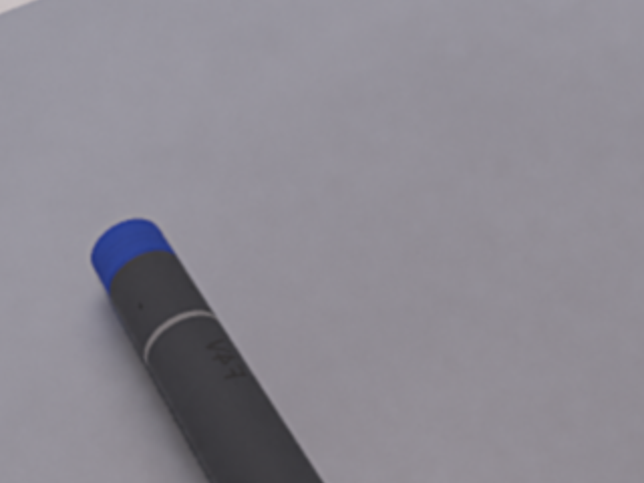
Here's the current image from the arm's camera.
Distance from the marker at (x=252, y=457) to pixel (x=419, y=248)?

8 cm

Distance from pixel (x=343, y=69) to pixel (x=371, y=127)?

3 cm

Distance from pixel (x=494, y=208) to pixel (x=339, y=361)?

6 cm

